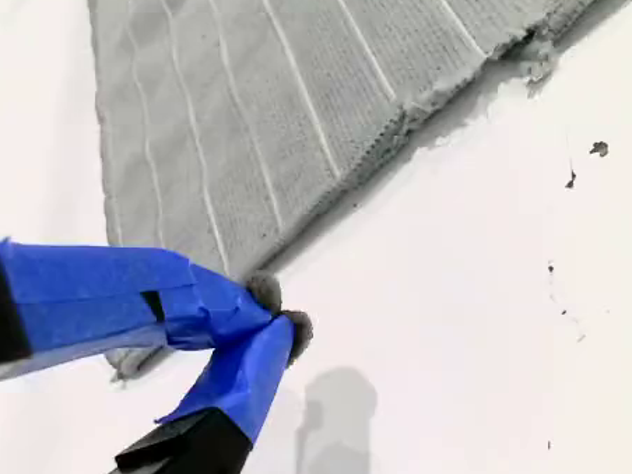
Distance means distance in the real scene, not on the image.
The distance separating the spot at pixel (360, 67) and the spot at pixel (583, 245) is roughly 0.09 metres.
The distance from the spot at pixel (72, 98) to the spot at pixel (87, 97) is 0.02 metres.
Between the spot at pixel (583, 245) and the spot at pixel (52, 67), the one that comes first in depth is the spot at pixel (583, 245).
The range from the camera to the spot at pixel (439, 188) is 0.17 metres.
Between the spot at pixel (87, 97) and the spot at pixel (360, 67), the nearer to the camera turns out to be the spot at pixel (360, 67).
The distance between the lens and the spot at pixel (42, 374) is 0.26 metres.
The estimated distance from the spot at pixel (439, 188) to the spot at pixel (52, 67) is 0.33 metres.
